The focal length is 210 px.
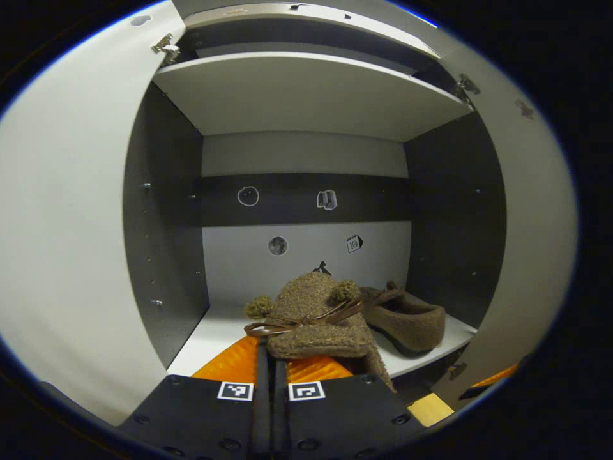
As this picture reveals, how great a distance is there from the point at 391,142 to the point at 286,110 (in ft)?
0.948

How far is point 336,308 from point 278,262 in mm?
302

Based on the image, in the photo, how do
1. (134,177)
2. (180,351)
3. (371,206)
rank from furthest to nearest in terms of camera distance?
1. (371,206)
2. (180,351)
3. (134,177)

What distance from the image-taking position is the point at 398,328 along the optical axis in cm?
24.1

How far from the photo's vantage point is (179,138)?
247 mm

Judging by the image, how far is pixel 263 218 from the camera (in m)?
0.407

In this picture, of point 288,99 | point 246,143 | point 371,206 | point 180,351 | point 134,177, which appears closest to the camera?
point 134,177

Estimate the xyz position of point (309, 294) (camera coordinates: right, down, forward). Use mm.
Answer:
(3, 56, 150)

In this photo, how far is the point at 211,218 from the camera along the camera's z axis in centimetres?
38.5

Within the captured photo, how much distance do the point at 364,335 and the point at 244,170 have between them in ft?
1.280

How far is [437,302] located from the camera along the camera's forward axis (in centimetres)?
36.6

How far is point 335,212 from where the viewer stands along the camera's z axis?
43.6cm

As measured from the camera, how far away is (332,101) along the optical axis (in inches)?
11.27

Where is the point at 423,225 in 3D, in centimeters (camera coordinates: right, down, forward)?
(28.2, -1.4, 43.1)

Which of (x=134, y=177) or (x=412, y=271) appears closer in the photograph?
(x=134, y=177)

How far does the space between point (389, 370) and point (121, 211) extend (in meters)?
0.381

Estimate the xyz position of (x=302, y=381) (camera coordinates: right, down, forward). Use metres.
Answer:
(0.002, 0.080, 0.071)

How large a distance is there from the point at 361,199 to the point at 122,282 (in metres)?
0.449

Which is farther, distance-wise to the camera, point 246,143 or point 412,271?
point 412,271

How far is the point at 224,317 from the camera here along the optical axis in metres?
0.360

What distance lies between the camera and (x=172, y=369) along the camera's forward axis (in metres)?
0.167

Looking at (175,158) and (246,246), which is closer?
(175,158)

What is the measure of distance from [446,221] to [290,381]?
1.399ft
